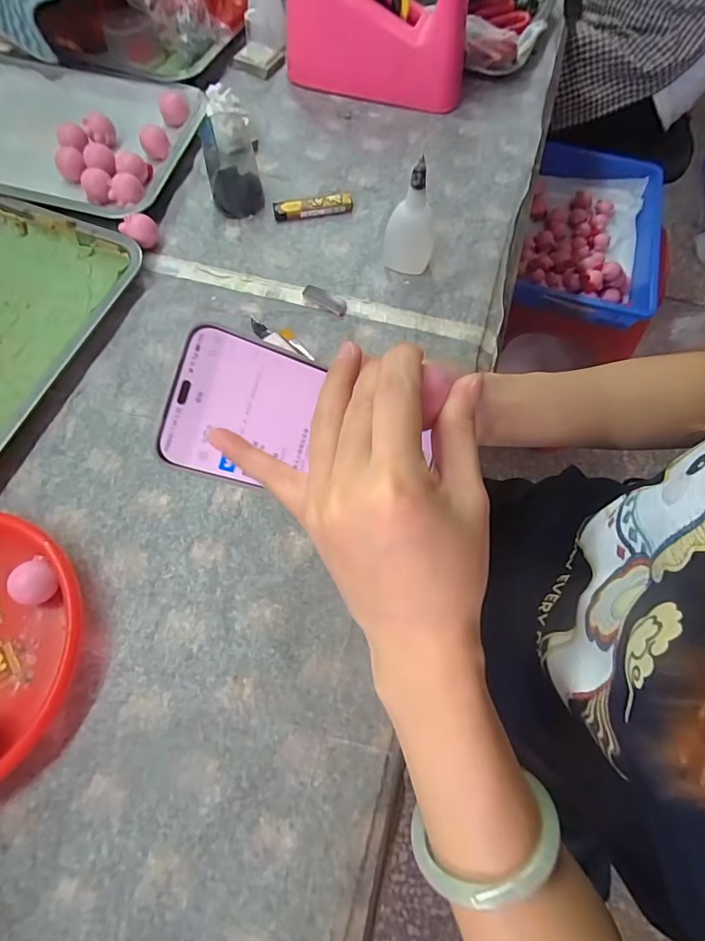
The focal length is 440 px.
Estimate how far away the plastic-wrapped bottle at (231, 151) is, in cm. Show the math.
Endpoints: (216, 83), (243, 218)
True size ~ 14.0 cm
Size in pixels = sqrt((243 - 216)**2 + (218 - 83)**2) = 138 px
Depth = focal length * true size / size in pixels = 440 * 14.0 / 138 = 44.6 cm
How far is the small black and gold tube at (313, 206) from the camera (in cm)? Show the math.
Endpoints: (273, 213), (353, 201)
True size ~ 8.2 cm
Size in pixels = sqrt((353 - 273)**2 + (213 - 201)**2) = 81 px
Depth = focal length * true size / size in pixels = 440 * 8.2 / 81 = 44.5 cm
